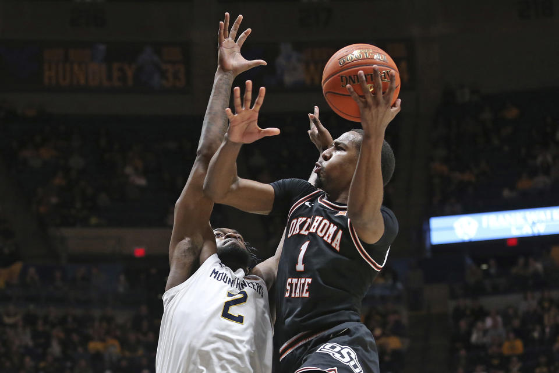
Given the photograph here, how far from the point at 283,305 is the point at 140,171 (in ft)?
48.9

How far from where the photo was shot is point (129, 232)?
16109mm

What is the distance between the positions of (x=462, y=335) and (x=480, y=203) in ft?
11.1

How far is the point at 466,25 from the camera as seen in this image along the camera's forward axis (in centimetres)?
2034

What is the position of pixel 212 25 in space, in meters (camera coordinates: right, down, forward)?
(-1.92, -4.61, 19.67)

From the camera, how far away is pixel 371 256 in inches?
140

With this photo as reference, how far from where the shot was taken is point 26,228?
16562 millimetres

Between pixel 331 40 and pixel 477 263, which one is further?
pixel 331 40

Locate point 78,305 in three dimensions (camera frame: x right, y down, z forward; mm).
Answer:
(-4084, 2424, 13992)

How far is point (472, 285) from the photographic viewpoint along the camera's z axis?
1452 centimetres

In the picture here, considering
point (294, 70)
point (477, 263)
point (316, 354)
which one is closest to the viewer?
point (316, 354)

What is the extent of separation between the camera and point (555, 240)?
50.0 feet

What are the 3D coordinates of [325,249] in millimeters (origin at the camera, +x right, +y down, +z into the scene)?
(238, 326, 3578)

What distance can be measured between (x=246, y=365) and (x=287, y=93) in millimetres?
16469

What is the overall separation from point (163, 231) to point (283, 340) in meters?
12.9

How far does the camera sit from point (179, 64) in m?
18.3

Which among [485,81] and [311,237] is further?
[485,81]

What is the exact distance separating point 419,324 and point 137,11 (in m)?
11.9

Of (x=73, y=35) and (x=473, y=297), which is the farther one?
(x=73, y=35)

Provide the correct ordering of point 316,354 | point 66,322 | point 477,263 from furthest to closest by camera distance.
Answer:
point 477,263
point 66,322
point 316,354

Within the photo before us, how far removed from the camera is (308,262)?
357 centimetres

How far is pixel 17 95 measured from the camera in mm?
19000

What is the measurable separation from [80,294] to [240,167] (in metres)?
6.13
